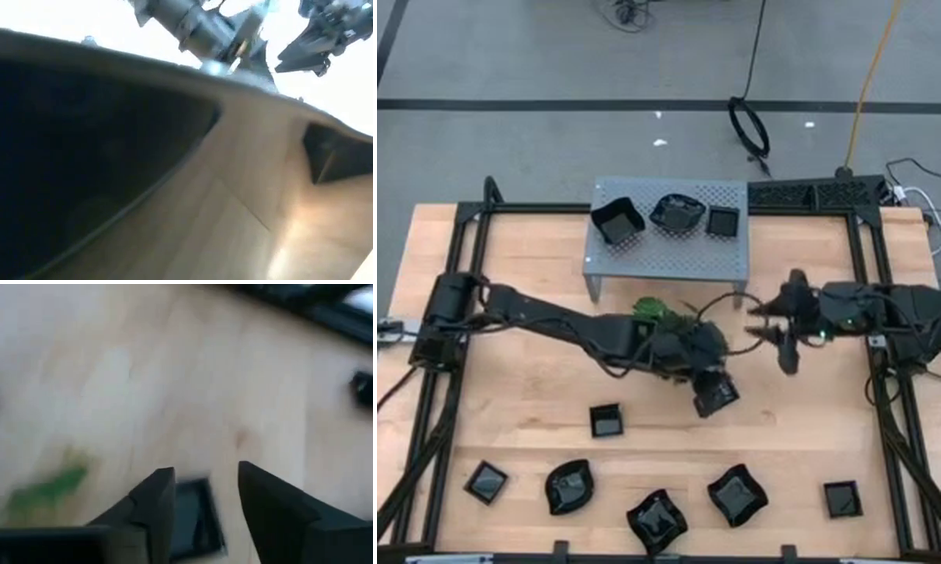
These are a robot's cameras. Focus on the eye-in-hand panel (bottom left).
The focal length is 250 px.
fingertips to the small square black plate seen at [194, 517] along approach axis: 7.3 cm
